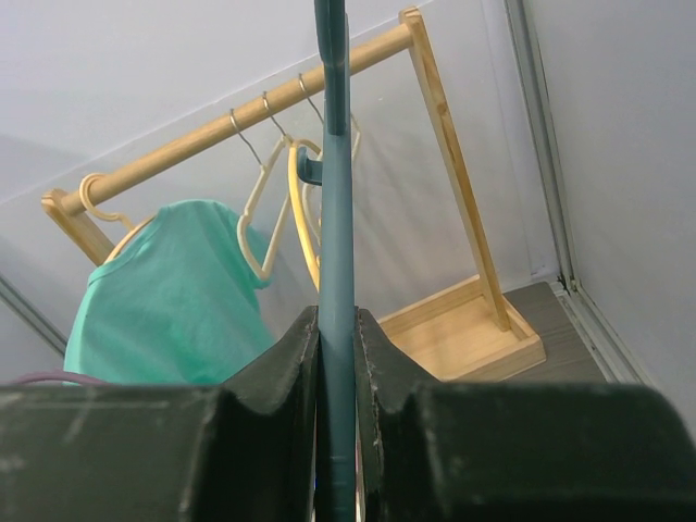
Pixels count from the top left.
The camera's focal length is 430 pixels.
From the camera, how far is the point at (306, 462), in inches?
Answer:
Close to 3.5 in.
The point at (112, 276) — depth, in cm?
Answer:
It's roughly 54.6 cm from the lens.
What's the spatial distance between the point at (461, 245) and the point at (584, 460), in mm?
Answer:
My estimate is 892 mm.
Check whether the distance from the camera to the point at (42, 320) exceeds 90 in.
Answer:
No.
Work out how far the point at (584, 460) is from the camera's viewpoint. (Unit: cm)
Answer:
Roughly 3.0 cm.
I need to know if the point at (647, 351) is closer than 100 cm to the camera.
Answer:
Yes.
